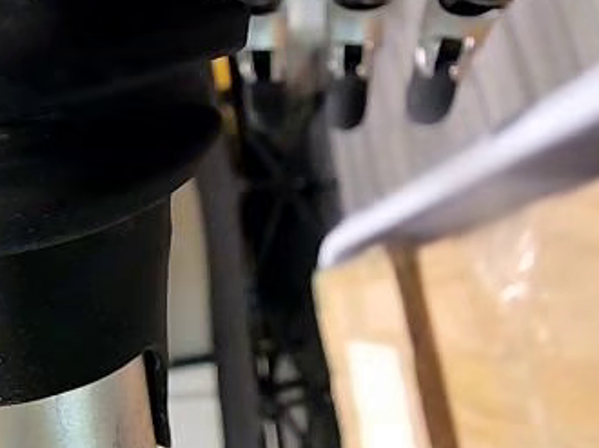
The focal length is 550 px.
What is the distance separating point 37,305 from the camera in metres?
0.065

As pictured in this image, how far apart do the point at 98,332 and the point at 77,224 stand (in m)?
0.019

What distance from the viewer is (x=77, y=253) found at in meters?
0.064

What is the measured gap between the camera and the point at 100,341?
72 mm

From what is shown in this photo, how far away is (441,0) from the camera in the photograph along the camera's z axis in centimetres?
12.4

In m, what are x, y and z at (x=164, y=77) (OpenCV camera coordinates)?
(-0.016, -0.017, 0.061)

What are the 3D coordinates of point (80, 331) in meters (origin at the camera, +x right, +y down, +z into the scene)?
(-0.028, 0.014, 0.069)

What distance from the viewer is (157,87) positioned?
0.062 metres

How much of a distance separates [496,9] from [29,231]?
11.6 cm

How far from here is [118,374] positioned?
78 millimetres

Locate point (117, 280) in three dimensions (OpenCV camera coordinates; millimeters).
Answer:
(-23, 7, 70)

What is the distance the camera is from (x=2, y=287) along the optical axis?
0.062 meters

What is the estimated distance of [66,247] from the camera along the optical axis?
0.062 m

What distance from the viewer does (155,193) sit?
2.53 inches
